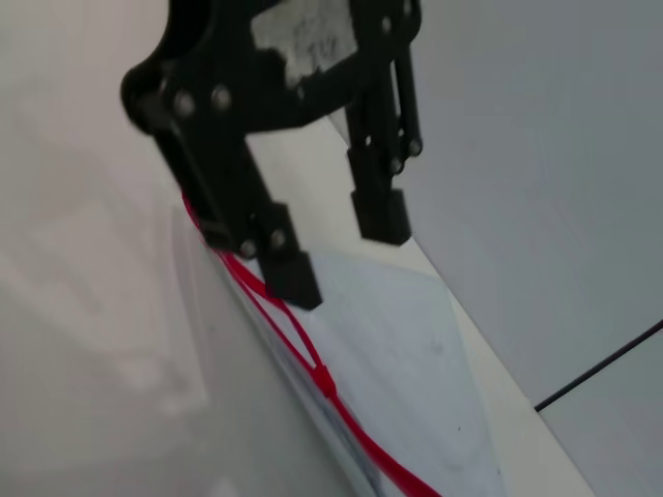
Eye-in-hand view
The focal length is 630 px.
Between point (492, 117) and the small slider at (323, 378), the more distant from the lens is point (492, 117).
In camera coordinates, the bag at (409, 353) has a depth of forty-one centimetres.
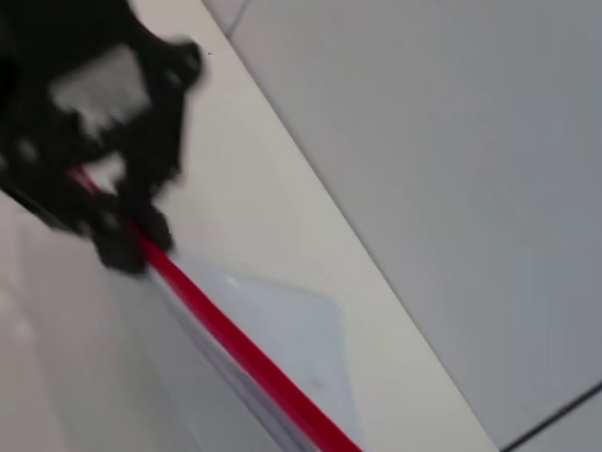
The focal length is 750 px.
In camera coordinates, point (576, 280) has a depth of forty-one centimetres.
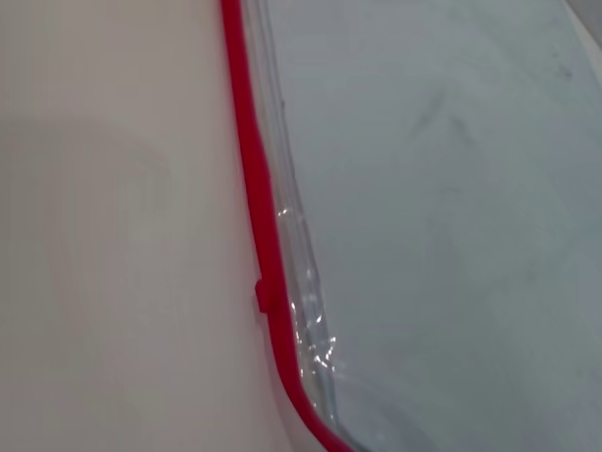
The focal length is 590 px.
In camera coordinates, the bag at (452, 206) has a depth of twenty-six centimetres.
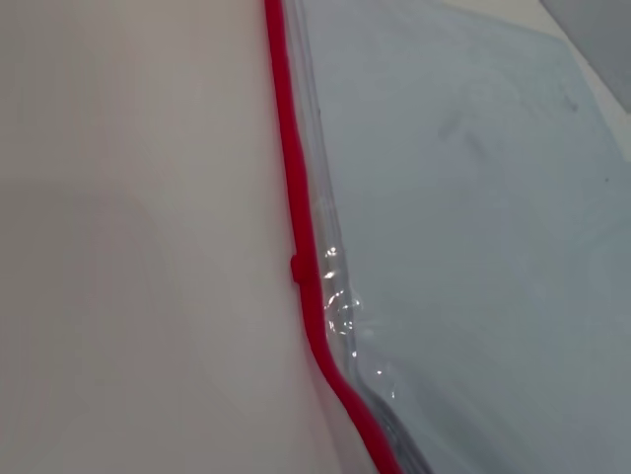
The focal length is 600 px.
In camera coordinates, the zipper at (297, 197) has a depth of twenty-five centimetres.
